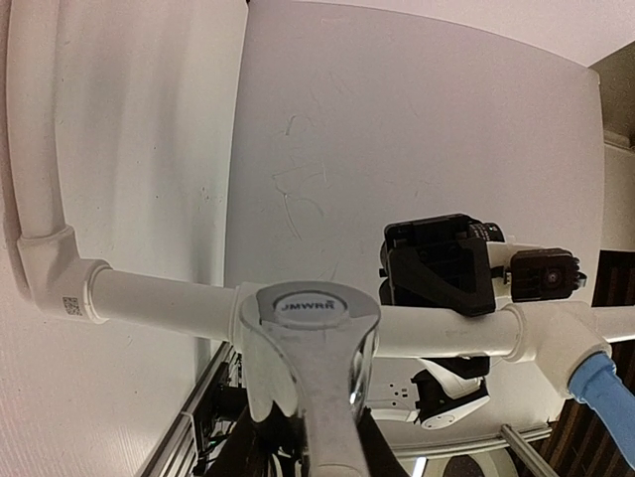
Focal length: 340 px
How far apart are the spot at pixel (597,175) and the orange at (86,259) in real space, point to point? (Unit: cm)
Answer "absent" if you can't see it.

absent

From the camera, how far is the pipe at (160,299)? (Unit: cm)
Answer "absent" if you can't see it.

14.0 centimeters

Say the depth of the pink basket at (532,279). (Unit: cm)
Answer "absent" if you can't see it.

absent

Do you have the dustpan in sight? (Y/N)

N

